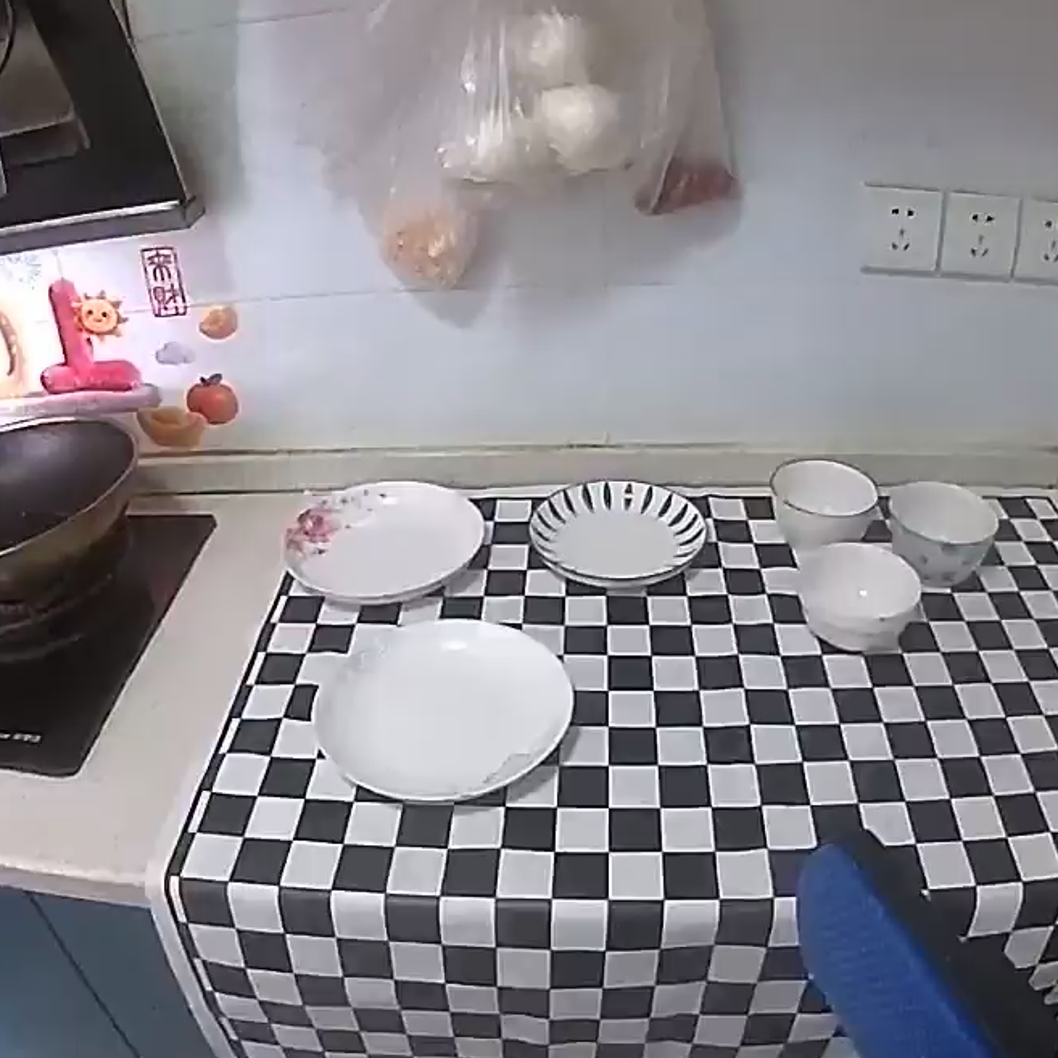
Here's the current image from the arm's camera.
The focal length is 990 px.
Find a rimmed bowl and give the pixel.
[823, 501]
